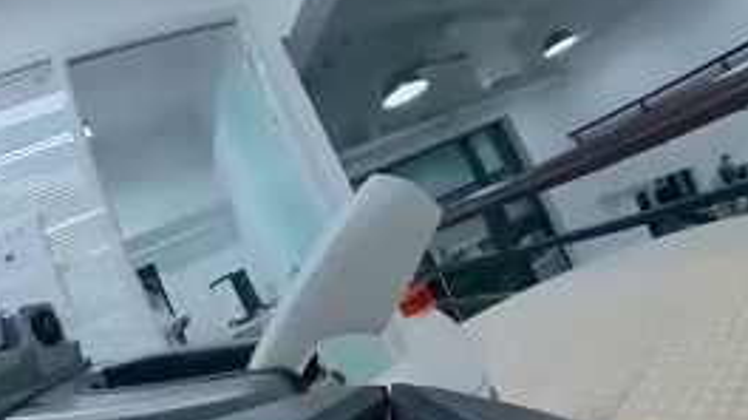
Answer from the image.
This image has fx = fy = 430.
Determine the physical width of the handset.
0.033 m
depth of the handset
0.137 m
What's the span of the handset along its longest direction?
0.071 m
